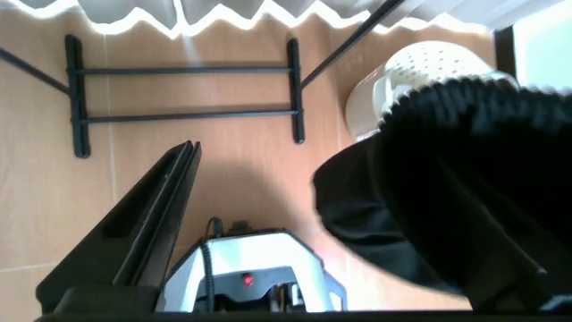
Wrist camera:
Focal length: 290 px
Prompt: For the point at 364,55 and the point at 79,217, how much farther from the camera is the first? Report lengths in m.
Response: 0.279m

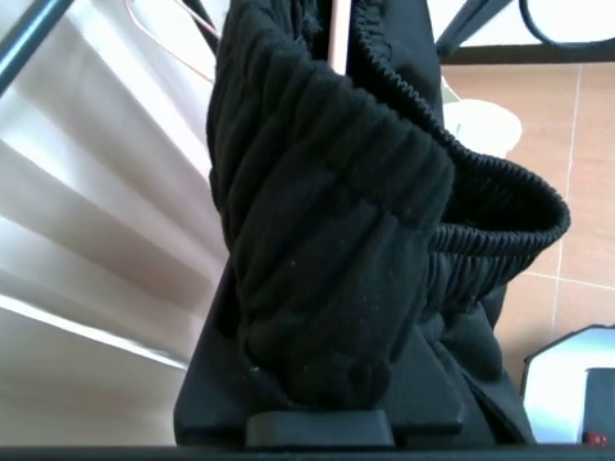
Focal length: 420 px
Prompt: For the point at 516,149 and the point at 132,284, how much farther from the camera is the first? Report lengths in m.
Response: 0.584m

